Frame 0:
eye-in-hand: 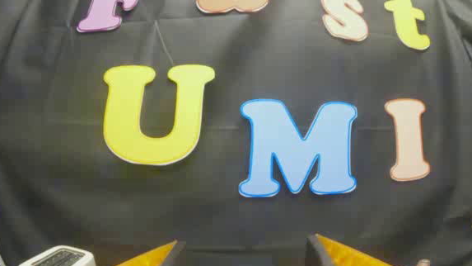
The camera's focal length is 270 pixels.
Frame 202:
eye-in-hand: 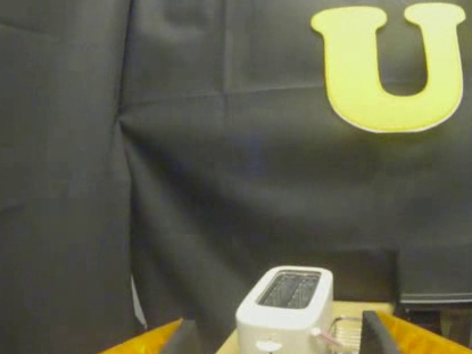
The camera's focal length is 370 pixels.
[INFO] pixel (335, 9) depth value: 73 cm
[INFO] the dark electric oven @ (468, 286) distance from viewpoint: 44 cm
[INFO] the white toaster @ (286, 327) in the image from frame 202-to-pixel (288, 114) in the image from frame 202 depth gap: 30 cm
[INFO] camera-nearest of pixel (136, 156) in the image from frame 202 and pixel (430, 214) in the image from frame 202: pixel (430, 214) in the image from frame 202
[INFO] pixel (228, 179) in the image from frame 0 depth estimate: 74 cm
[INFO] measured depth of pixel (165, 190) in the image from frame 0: 72 cm
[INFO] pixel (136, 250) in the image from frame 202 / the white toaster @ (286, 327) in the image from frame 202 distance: 53 cm
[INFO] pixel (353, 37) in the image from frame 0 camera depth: 82 cm
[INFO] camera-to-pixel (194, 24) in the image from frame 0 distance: 80 cm
